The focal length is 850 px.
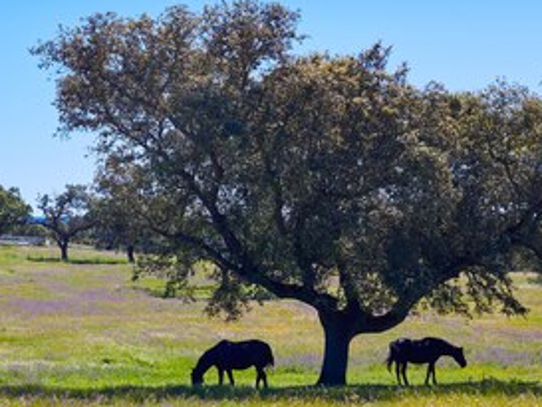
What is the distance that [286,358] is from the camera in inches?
1721

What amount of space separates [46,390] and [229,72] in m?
12.3

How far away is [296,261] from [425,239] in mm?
4621

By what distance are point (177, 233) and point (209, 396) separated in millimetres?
6789

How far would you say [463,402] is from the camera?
25.0m

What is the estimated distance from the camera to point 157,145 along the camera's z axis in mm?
30004

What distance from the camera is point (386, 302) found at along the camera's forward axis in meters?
30.7

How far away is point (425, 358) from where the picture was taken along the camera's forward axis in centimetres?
3497

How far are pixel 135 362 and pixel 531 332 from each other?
34.1 metres

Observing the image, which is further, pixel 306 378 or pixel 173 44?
pixel 306 378

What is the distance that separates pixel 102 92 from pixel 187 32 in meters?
3.70

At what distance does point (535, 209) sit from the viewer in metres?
31.9

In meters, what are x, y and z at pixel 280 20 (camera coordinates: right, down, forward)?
(0.33, -6.42, 29.75)

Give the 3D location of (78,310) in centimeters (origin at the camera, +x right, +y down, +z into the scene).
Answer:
(-1556, 865, 6791)

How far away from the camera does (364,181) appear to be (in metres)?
29.6

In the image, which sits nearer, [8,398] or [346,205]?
[8,398]

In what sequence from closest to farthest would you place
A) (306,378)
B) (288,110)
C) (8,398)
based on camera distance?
1. (8,398)
2. (288,110)
3. (306,378)

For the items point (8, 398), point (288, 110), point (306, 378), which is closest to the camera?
point (8, 398)

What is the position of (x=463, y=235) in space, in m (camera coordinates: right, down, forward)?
(6.74, 1.09, 31.03)

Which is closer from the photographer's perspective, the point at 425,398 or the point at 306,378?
the point at 425,398

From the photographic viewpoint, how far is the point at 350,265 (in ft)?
99.3

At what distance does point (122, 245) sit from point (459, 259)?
40.5 feet

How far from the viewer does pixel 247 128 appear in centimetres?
2904
